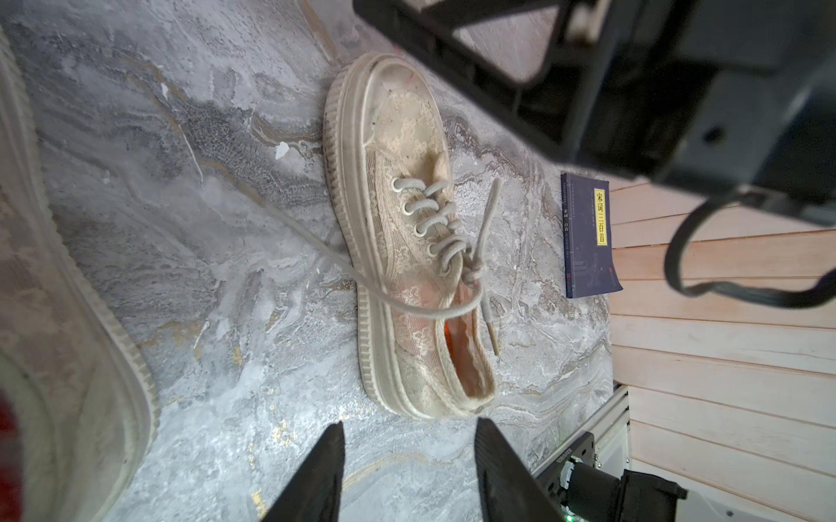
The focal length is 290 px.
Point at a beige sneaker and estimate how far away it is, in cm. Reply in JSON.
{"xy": [425, 365], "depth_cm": 18.4}
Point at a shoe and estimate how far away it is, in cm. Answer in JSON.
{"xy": [76, 383], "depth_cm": 12.2}
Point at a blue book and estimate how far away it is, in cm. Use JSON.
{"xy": [588, 234], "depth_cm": 47.1}
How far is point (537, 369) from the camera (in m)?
0.39
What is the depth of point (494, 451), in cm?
7.7
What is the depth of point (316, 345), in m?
0.20
